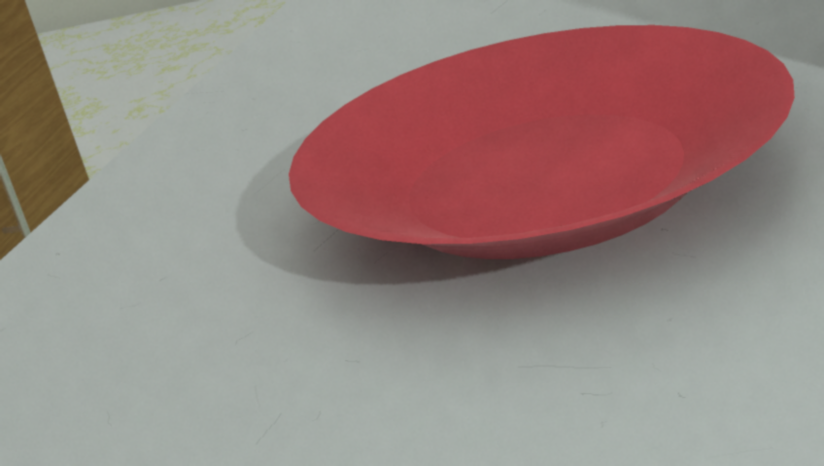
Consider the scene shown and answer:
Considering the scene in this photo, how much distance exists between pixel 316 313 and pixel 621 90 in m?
0.131

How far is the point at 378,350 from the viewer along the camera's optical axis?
13.42 inches

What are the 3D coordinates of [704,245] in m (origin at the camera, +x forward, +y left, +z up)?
(0.352, -0.075, -0.003)

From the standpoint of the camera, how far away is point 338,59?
21.56 inches

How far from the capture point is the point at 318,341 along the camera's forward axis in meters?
0.352

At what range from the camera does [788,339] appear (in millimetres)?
306

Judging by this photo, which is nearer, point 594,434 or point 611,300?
point 594,434

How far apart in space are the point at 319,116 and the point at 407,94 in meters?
0.059

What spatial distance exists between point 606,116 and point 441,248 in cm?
9.1

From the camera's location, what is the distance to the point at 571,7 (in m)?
0.542

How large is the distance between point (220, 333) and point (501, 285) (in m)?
0.077

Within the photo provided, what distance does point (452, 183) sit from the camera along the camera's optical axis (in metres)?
0.409

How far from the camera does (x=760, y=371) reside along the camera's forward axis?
0.298m

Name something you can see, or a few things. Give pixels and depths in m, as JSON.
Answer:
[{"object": "plate", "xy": [542, 139], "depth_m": 0.424}]

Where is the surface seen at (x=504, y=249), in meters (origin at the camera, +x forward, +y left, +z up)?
(0.358, -0.024, -0.004)

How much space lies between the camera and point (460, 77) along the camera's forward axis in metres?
0.451

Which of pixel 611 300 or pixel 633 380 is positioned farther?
pixel 611 300

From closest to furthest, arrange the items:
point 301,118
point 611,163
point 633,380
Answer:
point 633,380 → point 611,163 → point 301,118
